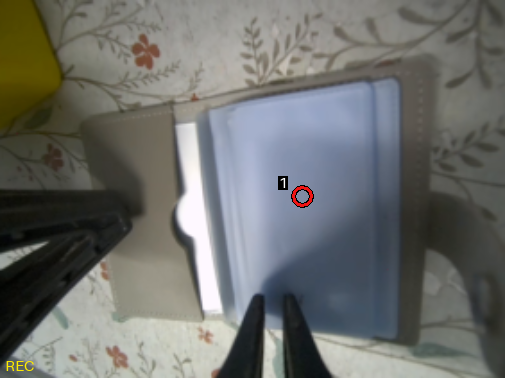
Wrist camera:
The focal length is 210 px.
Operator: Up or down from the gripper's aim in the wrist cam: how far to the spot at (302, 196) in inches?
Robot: 1.8 up
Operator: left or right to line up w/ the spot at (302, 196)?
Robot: right
